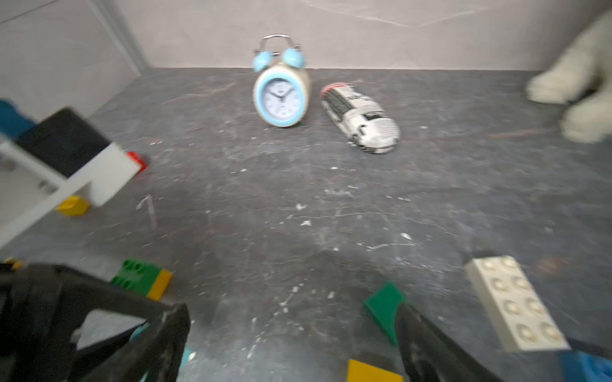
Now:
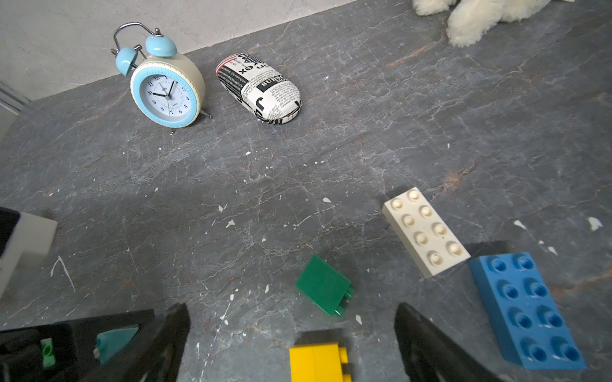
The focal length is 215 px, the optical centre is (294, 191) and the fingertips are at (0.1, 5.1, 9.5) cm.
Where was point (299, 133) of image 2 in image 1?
[387, 167]
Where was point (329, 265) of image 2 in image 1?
[403, 299]
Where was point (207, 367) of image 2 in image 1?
[259, 344]
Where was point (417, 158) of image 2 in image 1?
[510, 230]
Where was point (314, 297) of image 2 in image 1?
[386, 324]
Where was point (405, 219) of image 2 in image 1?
[496, 283]
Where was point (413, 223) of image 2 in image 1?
[505, 290]
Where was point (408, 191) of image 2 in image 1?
[502, 257]
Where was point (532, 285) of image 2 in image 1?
out of view
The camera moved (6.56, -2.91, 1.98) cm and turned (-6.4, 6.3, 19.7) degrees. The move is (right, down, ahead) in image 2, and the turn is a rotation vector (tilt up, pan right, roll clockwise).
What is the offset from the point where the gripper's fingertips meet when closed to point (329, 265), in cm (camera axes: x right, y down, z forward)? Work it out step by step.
Same point in image 1: (403, 299)
Lens distortion: small
Corrected for the turn = (403, 299) rotated by (6.4, -6.3, -19.7) degrees = (395, 231)
Disparity in x = 395 - 329 = 66 px
Pixels from centre = 395 - 294 = 101 px
Depth = (focal length * move right - pixels from centre * move ahead) / disparity = (215 * 6.56 - 101 * 1.98) / 66 = (1410.4 - 199.98) / 66 = 1210.42 / 66 = 18.3 cm
Right of the camera ~ 3.0 cm
Down from the camera ~ 5.9 cm
Offset = (right, down, depth) - fingertips = (3.0, 5.9, 18.3) - (0.1, 5.1, 9.5) = (2.9, 0.8, 8.8) cm
Would the fingertips close on that exact spot? no
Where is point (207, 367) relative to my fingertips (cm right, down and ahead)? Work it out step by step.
Same point in image 1: (259, 344)
Lens distortion: small
Corrected for the turn = (259, 344) rotated by (6.4, -6.3, -19.7) degrees = (285, 318)
Disparity in x = 285 - 207 = 78 px
Pixels from centre = 285 - 294 = -9 px
Depth = (focal length * move right - pixels from centre * move ahead) / disparity = (215 * 6.56 - (-9) * 1.98) / 78 = (1410.4 - (-17.82)) / 78 = 1428.22 / 78 = 18.3 cm
Right of the camera ~ -7.4 cm
Down from the camera ~ 14.1 cm
Offset = (right, down, depth) - fingertips = (-7.4, 14.1, 18.3) - (0.1, 5.1, 9.5) = (-7.5, 9.0, 8.8) cm
Would the fingertips close on that exact spot? no
